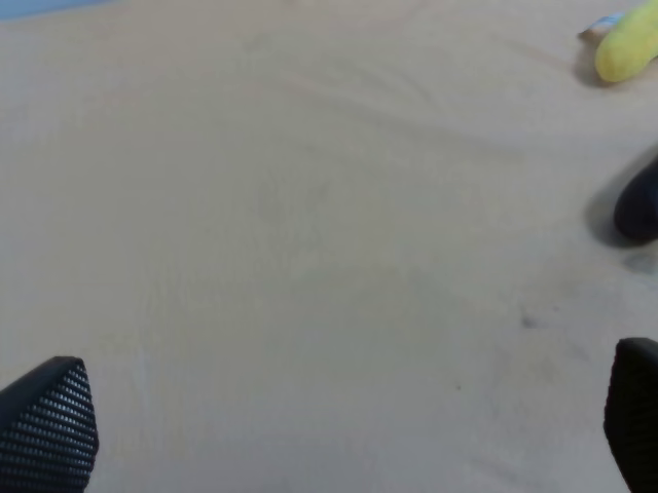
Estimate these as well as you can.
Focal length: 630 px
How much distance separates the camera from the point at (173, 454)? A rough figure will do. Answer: About 36 cm
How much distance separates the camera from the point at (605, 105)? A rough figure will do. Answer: About 51 cm
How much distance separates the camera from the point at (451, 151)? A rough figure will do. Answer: About 49 cm
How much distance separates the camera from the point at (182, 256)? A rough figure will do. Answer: About 44 cm
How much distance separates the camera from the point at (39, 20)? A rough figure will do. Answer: About 60 cm
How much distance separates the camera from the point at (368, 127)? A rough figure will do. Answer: About 51 cm
